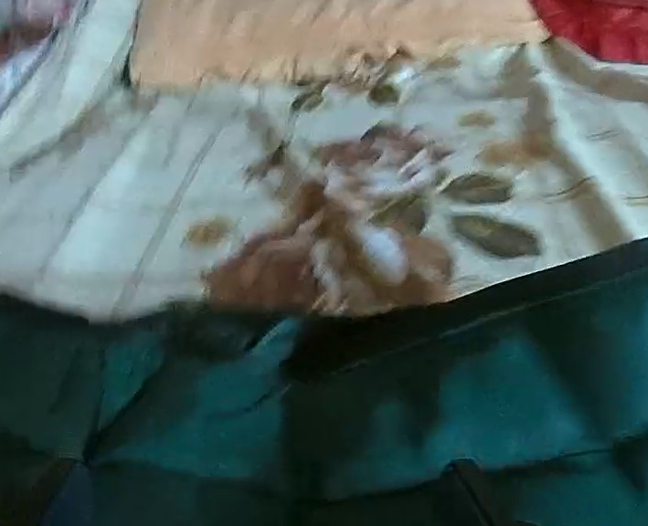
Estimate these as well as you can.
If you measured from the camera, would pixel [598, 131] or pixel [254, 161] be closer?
pixel [598, 131]

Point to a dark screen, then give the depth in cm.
I don't see any dark screen in this image.

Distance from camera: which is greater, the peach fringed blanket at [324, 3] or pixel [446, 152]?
the peach fringed blanket at [324, 3]

